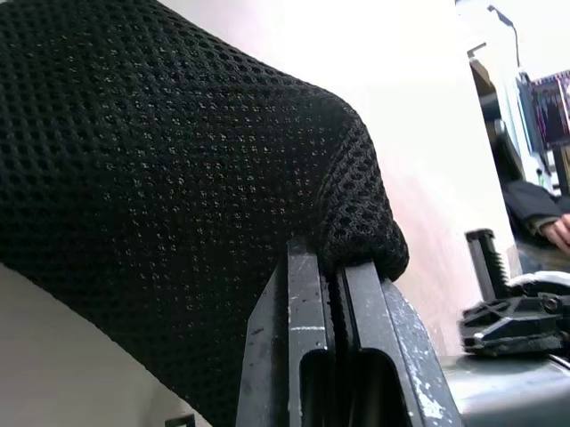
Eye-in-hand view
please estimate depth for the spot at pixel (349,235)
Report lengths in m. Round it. Close to 0.07 m.
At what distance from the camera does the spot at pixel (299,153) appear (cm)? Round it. Estimated at 10 cm.
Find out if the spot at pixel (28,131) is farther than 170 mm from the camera No
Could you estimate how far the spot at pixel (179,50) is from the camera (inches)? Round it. The spot at pixel (179,50) sits about 4 in away.
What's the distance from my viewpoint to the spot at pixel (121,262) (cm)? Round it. Roughly 10 cm from the viewpoint.
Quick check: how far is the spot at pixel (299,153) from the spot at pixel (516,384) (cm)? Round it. I get 10 cm.
